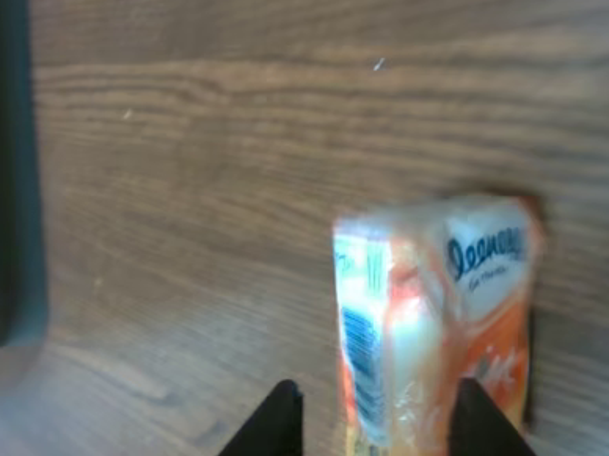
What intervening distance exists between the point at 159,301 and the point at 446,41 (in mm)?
190

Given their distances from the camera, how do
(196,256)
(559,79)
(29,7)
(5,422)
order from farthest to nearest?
(5,422) > (29,7) > (196,256) > (559,79)

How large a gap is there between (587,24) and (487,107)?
0.031m

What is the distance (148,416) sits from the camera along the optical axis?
0.293 metres

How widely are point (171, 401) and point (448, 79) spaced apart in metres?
0.215

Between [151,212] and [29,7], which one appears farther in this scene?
[29,7]

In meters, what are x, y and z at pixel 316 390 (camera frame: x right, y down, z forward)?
(0.005, 0.063, 0.198)

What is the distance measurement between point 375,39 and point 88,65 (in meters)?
0.180

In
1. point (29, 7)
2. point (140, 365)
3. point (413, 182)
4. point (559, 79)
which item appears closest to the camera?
point (559, 79)

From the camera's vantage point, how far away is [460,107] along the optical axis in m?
0.140

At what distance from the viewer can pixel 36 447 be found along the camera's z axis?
0.422m

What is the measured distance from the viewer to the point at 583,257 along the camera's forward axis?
0.404 ft

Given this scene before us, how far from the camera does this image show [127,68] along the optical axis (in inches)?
9.92

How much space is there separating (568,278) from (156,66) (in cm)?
19.4

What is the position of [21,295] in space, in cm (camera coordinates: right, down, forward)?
(-18.8, 4.5, 36.6)

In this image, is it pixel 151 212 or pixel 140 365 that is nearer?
pixel 151 212

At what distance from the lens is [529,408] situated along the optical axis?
0.139m

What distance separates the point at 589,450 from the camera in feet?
0.424

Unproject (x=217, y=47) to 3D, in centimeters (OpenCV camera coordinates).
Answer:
(-3.4, -7.1, 20.7)

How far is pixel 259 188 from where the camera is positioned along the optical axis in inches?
7.97

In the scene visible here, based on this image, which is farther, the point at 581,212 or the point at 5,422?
the point at 5,422

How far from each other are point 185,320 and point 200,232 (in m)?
0.047

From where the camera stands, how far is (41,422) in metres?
0.405
